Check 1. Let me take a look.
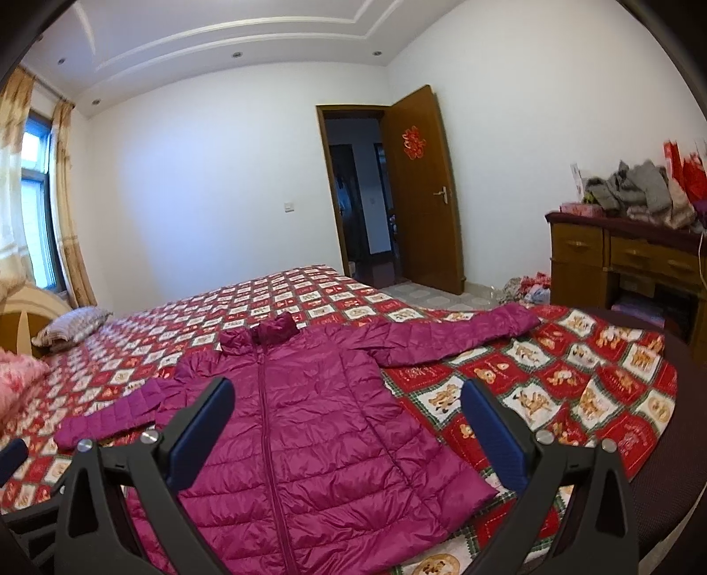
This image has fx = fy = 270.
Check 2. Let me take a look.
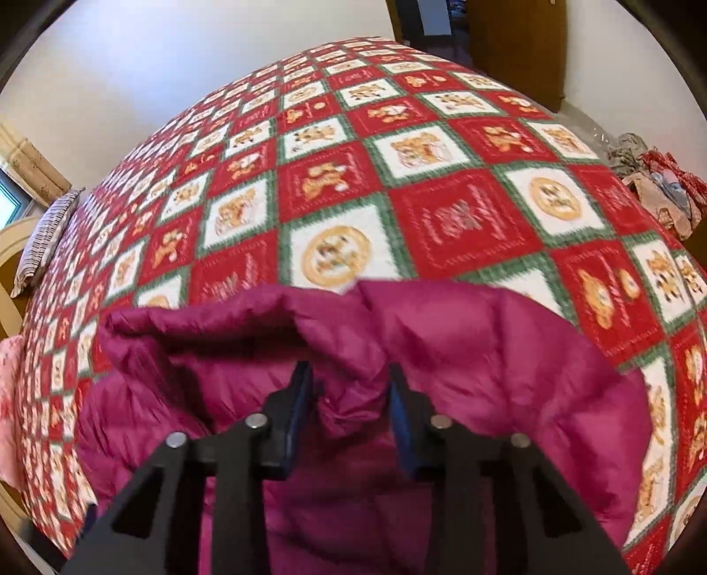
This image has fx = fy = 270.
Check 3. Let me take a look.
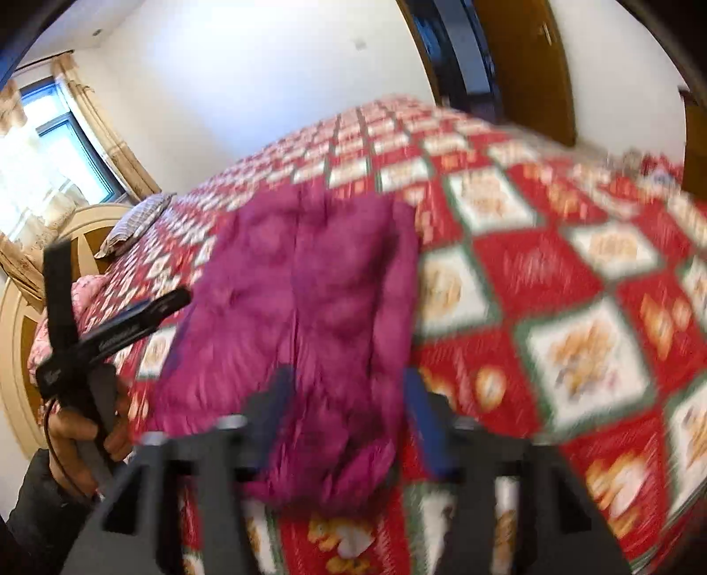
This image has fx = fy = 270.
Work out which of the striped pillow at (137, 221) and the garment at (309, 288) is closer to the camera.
garment
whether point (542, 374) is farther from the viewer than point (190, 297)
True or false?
False.
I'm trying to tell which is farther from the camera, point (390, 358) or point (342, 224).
point (342, 224)
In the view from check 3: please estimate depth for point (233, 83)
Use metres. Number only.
1.55
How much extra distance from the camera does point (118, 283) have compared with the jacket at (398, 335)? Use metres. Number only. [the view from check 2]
0.15
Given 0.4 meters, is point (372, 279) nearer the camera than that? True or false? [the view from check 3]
True.
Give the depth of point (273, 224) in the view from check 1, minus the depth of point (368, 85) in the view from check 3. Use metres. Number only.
0.77
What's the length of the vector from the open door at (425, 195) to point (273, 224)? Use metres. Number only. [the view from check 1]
1.53
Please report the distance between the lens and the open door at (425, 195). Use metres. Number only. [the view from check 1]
2.52
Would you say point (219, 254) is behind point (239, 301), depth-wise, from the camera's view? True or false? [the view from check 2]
True.
